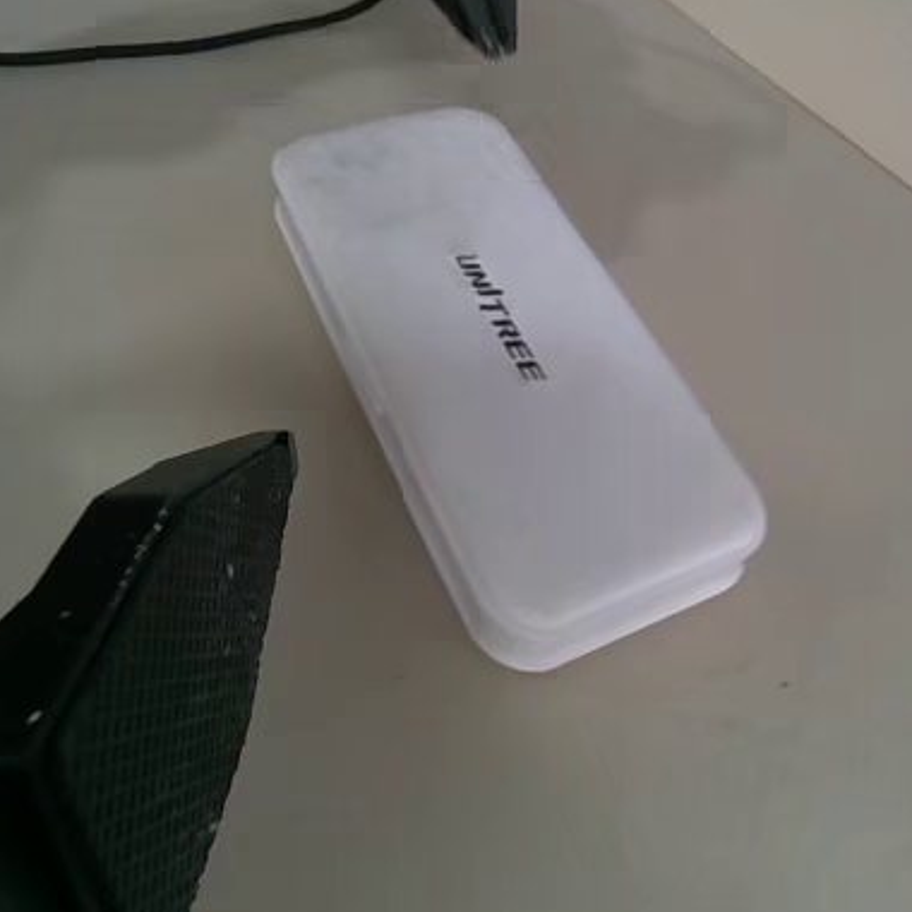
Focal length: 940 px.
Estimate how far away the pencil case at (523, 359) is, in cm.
27.9
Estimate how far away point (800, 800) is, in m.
0.220
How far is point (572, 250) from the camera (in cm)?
30.0
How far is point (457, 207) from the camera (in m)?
0.312
